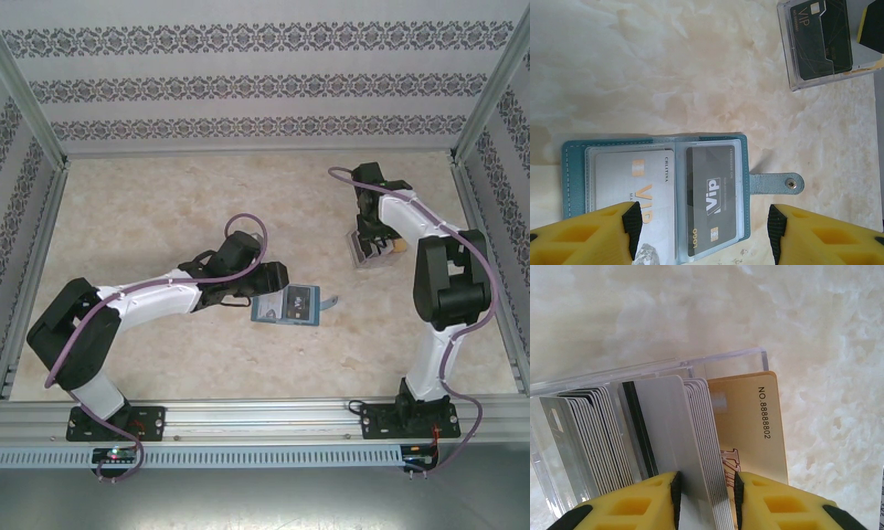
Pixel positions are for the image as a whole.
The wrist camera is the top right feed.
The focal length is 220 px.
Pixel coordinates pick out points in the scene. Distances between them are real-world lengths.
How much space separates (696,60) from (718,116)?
2.16 inches

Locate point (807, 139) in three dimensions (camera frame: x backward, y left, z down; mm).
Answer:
(-296, -142, 7)

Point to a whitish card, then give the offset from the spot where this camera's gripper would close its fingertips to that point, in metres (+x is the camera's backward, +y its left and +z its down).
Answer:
[635,182], offset (-0.051, 0.046, -0.002)

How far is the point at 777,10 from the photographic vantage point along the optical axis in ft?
0.857

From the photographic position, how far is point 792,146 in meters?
0.275

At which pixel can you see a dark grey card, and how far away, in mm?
(709, 199), 182 mm

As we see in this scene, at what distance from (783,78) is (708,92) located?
119 mm

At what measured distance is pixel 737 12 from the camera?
222 mm

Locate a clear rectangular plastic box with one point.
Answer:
(795, 82)

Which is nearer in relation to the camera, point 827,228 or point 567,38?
point 827,228

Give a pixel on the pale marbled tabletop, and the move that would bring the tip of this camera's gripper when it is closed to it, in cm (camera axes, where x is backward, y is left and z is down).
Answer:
[641,66], offset (-6.8, 4.7, -8.5)

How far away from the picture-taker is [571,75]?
5.33 inches

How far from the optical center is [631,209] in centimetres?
8.3

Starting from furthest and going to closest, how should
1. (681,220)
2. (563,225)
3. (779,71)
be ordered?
1. (779,71)
2. (681,220)
3. (563,225)

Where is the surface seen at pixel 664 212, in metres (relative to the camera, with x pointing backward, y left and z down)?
(-0.157, 0.028, 0.057)

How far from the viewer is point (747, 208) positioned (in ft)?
0.702

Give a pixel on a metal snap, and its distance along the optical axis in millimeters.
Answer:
[792, 184], 216 millimeters

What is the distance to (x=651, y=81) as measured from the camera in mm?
167

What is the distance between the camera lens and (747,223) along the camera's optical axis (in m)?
0.213

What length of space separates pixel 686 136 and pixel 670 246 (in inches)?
3.35

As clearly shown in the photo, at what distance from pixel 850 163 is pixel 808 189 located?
0.147 metres

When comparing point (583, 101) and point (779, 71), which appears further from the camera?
point (779, 71)
